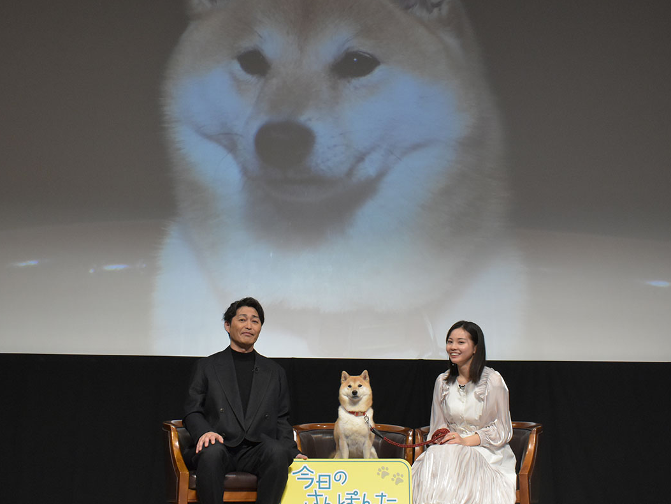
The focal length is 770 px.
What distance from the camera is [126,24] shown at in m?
5.18

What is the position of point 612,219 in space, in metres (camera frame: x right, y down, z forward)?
(1.87, -0.22, 5.19)

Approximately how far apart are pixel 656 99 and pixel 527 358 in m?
2.04

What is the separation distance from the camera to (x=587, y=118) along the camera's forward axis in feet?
17.4

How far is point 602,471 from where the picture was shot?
4.80 meters

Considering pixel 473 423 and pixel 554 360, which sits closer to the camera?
pixel 473 423

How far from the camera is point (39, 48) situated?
5.08 metres

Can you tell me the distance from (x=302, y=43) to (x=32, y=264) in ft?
7.48

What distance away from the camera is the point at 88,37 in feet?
16.8

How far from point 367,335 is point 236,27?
2.26 meters

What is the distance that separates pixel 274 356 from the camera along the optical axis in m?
4.89

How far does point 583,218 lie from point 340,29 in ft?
6.82

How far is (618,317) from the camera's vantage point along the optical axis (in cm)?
509

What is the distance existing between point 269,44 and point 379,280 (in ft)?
5.73

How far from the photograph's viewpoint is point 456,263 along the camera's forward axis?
16.6ft

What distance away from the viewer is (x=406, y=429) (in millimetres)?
4166

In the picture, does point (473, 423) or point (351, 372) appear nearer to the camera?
point (473, 423)

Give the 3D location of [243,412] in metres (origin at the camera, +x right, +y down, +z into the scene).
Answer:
(-0.46, 0.79, 3.77)

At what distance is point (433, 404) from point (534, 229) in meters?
1.74

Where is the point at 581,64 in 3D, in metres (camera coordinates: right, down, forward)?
(1.71, -1.31, 5.37)

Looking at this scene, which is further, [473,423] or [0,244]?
[0,244]
